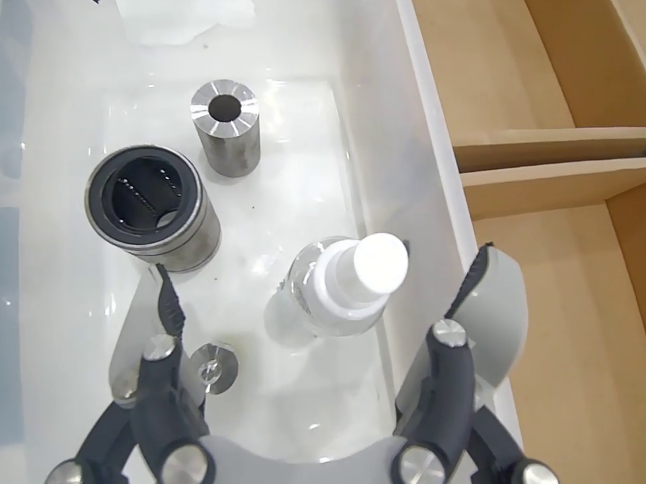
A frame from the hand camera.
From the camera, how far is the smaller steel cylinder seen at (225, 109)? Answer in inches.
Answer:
7.0 in.
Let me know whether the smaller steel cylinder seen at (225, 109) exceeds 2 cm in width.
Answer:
Yes.
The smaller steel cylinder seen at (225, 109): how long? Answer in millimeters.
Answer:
59 mm.
